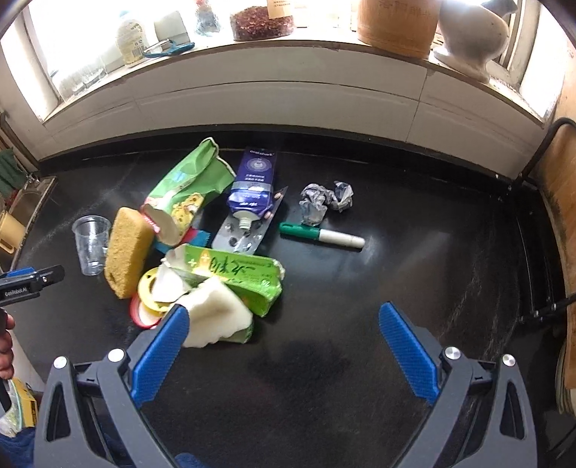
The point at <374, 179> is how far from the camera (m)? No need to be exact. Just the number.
0.31
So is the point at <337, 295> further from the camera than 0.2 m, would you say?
yes
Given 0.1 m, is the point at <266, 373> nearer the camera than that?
no
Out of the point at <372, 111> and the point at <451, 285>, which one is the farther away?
point at <372, 111>
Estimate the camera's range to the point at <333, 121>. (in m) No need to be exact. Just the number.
0.30
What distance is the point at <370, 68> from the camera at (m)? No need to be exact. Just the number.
0.21
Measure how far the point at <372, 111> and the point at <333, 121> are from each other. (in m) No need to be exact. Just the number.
0.06
